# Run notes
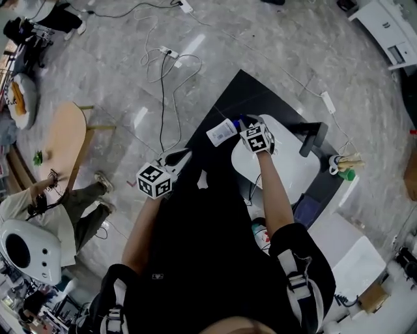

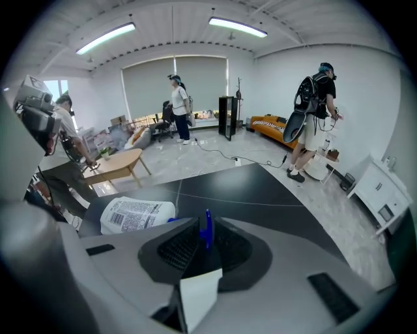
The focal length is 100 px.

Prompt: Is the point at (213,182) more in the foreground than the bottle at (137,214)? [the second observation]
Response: No

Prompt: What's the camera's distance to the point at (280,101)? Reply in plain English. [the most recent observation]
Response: The point at (280,101) has a depth from the camera of 2.178 m.

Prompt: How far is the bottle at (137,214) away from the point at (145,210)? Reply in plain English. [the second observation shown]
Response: The estimated distance from the point at (145,210) to the bottle at (137,214) is 0.014 m.

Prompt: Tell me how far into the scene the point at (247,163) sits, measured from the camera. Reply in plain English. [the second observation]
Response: The distance from the camera to the point at (247,163) is 1.594 m.

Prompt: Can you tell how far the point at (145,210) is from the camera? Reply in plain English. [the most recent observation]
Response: The camera sees the point at (145,210) at a depth of 0.120 m.

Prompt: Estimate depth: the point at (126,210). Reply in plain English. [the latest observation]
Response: Looking through the camera, the point at (126,210) is about 0.115 m away.

